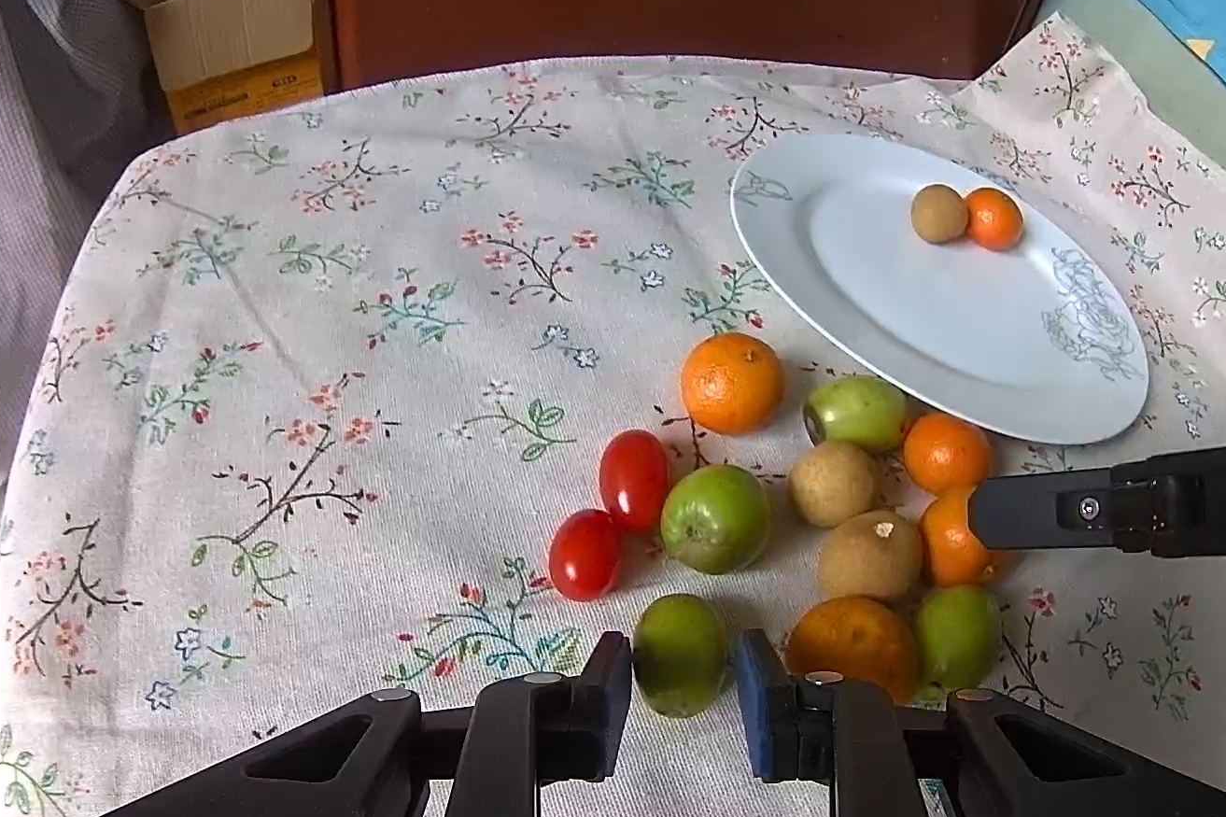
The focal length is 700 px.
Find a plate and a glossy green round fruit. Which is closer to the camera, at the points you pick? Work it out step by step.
Plate: pixel (1022, 339), depth ≈ 27.2 cm
Glossy green round fruit: pixel (862, 411), depth ≈ 21.0 cm
Compare the depths: 21.0 < 27.2
Answer: glossy green round fruit
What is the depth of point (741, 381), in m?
0.209
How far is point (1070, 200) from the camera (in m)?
0.376
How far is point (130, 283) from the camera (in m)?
0.214
